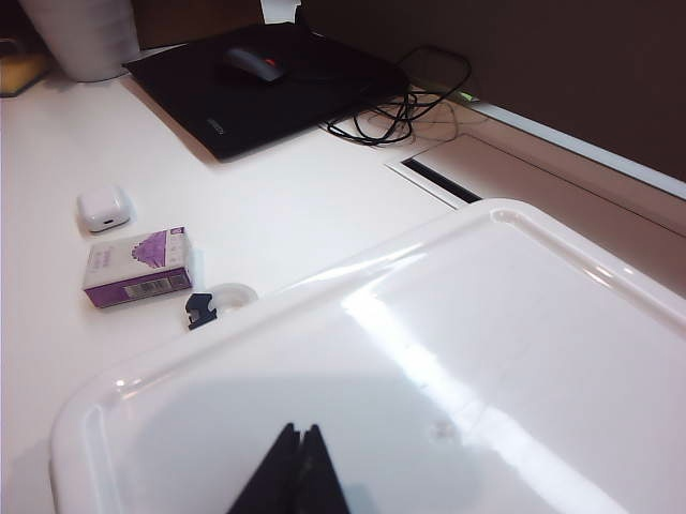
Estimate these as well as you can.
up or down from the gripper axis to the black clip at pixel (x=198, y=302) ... down
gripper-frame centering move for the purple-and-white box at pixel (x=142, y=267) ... 0.169m left, 0.139m down
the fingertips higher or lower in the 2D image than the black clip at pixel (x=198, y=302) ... lower
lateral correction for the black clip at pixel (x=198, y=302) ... 0.115m left
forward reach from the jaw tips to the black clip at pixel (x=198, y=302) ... 0.245m
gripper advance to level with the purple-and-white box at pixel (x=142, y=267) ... 0.275m
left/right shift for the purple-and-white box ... 0.169m left
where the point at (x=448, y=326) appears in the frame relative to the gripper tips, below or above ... above
